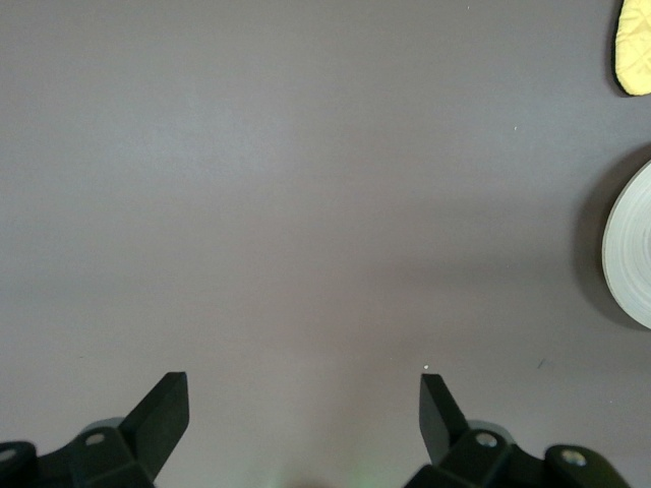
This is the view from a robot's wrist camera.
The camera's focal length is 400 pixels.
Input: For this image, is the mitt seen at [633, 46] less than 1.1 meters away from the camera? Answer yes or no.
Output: Yes
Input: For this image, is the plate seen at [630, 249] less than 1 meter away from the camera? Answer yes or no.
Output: Yes
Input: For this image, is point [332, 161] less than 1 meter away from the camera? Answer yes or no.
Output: Yes
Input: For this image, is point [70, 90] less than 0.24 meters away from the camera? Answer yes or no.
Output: No
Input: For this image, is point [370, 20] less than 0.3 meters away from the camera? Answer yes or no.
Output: No
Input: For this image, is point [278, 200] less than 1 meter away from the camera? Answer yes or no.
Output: Yes
